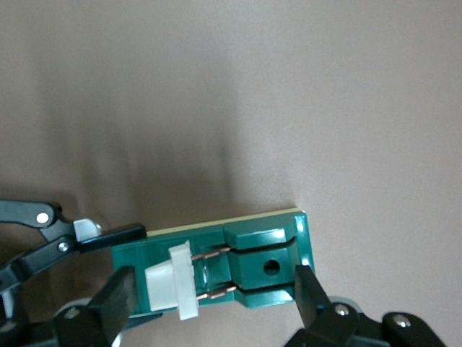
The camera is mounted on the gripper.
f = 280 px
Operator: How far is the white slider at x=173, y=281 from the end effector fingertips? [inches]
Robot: The white slider at x=173, y=281 is 1.1 inches away.
